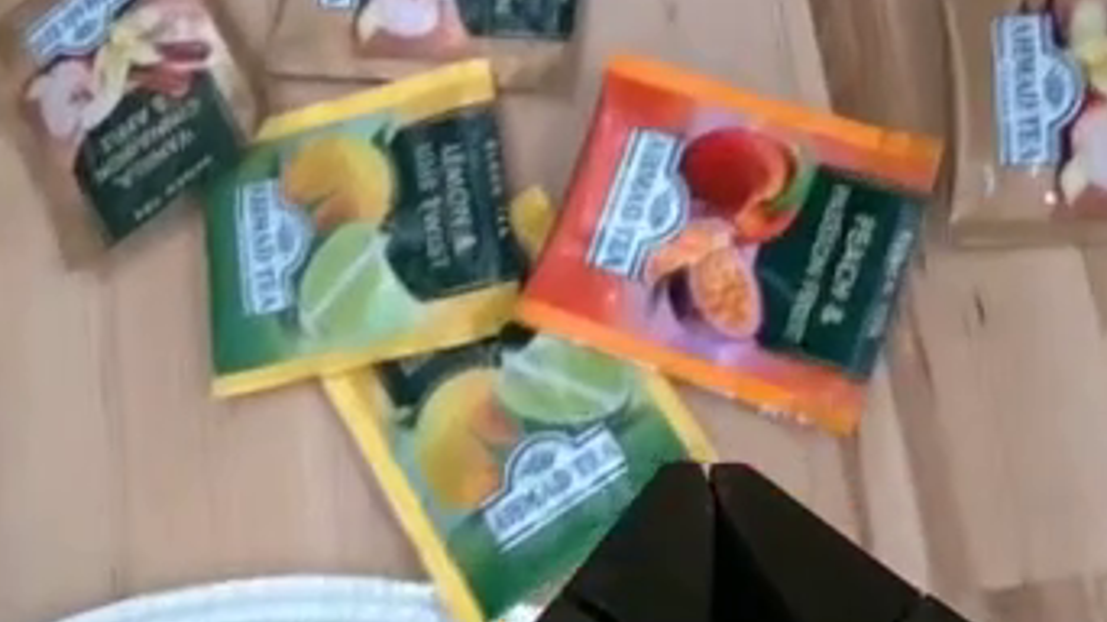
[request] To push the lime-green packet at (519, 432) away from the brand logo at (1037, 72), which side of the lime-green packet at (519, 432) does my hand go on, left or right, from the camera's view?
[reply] right
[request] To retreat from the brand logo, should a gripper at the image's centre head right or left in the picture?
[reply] left
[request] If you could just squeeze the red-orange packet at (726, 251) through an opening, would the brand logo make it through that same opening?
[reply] yes
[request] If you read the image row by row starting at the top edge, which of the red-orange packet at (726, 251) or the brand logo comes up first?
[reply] the brand logo
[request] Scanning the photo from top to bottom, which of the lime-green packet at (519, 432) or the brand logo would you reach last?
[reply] the lime-green packet
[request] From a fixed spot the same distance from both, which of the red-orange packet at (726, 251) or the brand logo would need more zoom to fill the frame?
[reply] the brand logo
